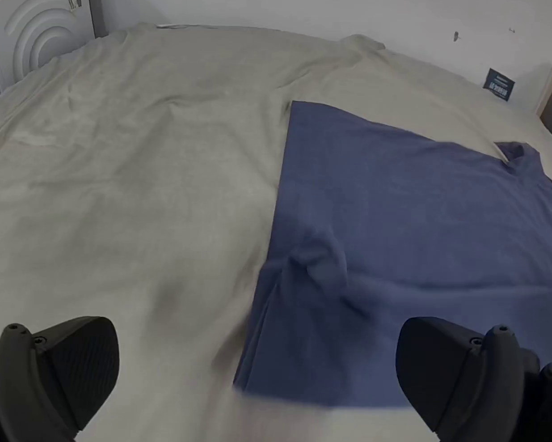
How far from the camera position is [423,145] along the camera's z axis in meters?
0.343

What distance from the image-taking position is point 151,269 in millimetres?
182

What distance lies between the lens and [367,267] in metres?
0.208

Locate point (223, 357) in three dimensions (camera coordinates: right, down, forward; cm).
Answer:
(-3.3, 9.2, 15.4)

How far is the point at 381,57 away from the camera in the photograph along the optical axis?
2.058ft

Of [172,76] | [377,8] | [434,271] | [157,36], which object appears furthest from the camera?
[377,8]

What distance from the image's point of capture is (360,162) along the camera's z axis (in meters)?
0.290

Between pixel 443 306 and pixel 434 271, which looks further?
pixel 434 271

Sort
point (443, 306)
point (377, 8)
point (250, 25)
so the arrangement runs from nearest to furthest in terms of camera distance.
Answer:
point (443, 306) < point (377, 8) < point (250, 25)

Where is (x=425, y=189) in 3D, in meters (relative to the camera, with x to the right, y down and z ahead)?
(0.186, -0.035, 0.281)

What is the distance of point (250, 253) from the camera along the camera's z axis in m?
0.202

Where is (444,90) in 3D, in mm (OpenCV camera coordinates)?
(483, -349, 554)

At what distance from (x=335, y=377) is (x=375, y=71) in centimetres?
63.1

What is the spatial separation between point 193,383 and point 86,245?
0.145 metres

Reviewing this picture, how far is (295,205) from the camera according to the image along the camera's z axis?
0.237 m

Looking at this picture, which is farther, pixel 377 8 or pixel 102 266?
pixel 377 8

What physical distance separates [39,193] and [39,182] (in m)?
0.021

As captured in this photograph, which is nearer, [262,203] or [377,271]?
[377,271]

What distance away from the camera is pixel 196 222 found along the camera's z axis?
21.3cm

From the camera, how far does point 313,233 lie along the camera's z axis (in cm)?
22.1

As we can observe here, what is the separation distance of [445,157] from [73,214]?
0.493 m

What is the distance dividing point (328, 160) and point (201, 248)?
0.566 ft

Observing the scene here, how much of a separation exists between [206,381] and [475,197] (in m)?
0.382
